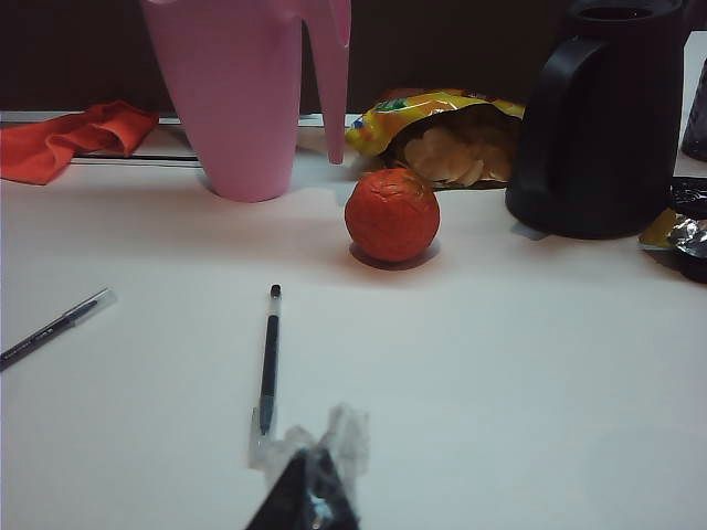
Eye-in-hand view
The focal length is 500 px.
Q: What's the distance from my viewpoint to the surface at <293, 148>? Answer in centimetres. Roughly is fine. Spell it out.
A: fifty-one centimetres
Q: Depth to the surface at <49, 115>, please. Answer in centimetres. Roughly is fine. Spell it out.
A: seventy-six centimetres
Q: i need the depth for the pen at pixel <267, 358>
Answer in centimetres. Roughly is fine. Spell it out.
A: thirty-one centimetres
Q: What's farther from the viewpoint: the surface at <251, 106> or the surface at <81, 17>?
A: the surface at <81, 17>
